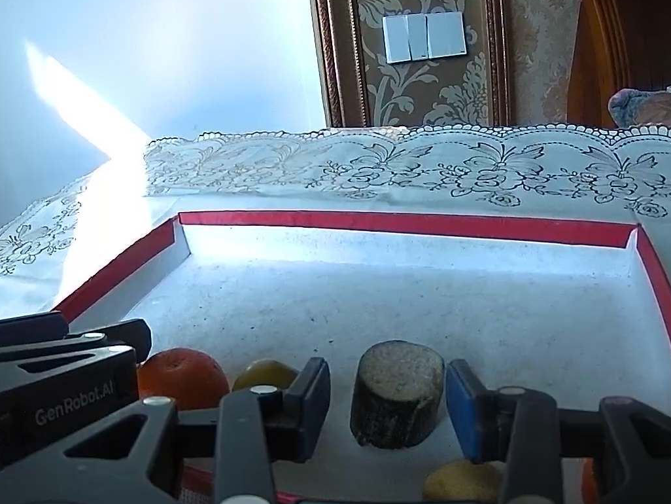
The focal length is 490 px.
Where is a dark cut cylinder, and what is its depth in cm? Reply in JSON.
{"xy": [396, 395], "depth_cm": 16.6}
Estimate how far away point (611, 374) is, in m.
0.203
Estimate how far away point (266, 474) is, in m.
0.065
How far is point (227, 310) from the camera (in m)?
0.281
